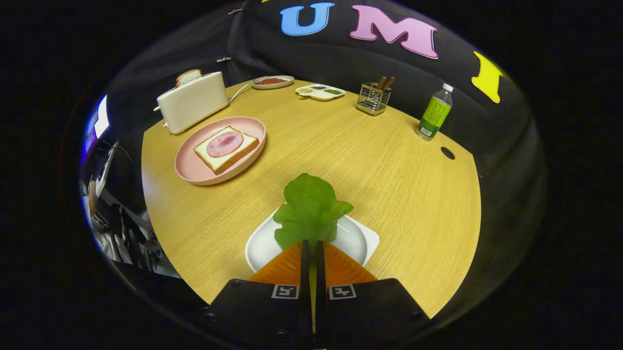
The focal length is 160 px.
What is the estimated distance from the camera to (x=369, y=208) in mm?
234

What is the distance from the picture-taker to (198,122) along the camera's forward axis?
0.363m

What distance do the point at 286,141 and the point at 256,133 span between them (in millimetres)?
69

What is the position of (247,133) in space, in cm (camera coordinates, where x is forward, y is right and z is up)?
(31.3, -15.1, 12.1)

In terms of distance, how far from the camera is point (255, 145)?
0.911ft

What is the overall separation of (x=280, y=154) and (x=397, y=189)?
0.764 feet

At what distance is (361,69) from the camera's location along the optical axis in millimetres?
474

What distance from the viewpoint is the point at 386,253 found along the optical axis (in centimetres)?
18.5

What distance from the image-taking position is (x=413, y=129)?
406 mm

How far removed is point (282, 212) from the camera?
18.0cm

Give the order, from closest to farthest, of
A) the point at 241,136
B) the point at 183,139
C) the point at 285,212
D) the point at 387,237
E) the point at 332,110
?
1. the point at 285,212
2. the point at 387,237
3. the point at 241,136
4. the point at 183,139
5. the point at 332,110

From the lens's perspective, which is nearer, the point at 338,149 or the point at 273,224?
the point at 273,224

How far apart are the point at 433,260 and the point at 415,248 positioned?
49 mm

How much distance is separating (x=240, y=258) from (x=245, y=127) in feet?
0.993

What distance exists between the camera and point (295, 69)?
0.627 meters

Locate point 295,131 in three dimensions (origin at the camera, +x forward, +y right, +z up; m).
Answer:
(0.357, -0.049, 0.136)

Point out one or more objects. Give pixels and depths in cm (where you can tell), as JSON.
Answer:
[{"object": "lettuce leaf", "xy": [310, 209]}, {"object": "pink plate", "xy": [192, 170], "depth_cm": 23.7}, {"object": "white tray", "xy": [260, 245], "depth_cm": 17.7}, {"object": "toaster", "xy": [192, 102]}]

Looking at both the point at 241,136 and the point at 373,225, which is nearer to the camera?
the point at 373,225
